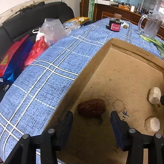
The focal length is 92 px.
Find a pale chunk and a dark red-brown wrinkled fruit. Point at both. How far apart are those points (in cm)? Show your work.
Pale chunk: pixel (154, 97), depth ≈ 15.4 cm
Dark red-brown wrinkled fruit: pixel (91, 110), depth ≈ 13.6 cm
Offset in the image plane ≈ 12.8 cm
Depth offset = 15.4 - 13.6 = 1.8 cm
Straight-line distance = sqrt(offset in the image plane^2 + depth offset^2) = sqrt(12.8^2 + 1.8^2) = 12.9 cm
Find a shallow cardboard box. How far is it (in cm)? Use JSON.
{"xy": [95, 60], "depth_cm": 18.7}
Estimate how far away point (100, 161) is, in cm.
10.6
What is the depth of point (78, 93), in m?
0.159
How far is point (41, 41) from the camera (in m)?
0.506
